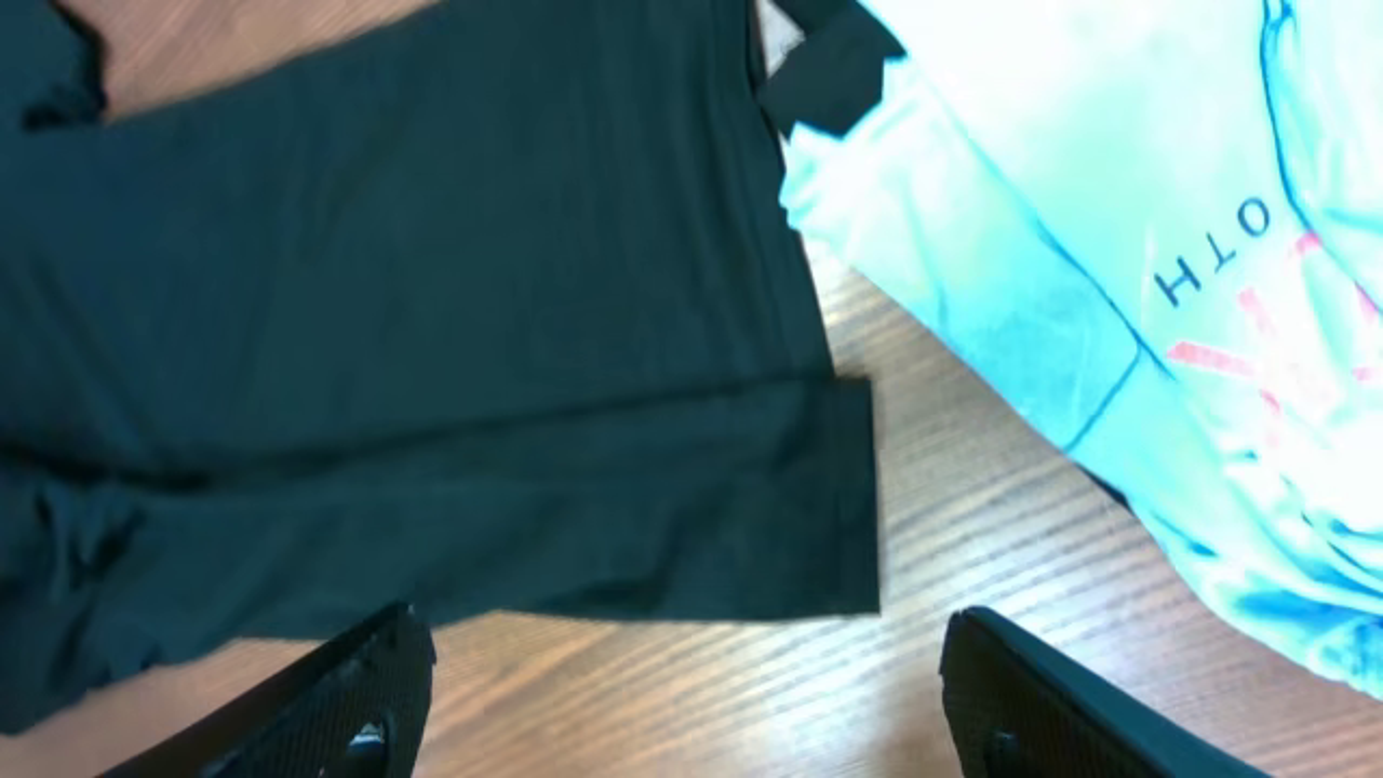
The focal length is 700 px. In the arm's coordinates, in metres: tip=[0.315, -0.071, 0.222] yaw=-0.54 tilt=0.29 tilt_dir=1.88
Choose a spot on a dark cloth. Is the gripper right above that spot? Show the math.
Dark cloth: at (415, 357)
Spot straight below the gripper: (802, 347)
Error right in the picture ≈ -0.197 m
Error up in the picture ≈ -0.014 m
Picture right, in the arm's axes = (cos(yaw), sin(yaw)) = (cos(-0.54), sin(-0.54)) = (0.858, -0.514)
Picture up, in the arm's axes = (-sin(yaw), cos(yaw)) = (0.514, 0.858)
Move = error right × picture right + error up × picture up = -0.197 × (0.858, -0.514) + (-0.014) × (0.514, 0.858) = (-0.176, 0.089) m
Goal = tip + move = (0.315, -0.071) + (-0.176, 0.089) = (0.139, 0.018) m
Distance to move = √((-0.176)² + 0.089²) = 0.197 m
Lined up (within 0.02 m)? 0.197 ≥ 0.02, so no
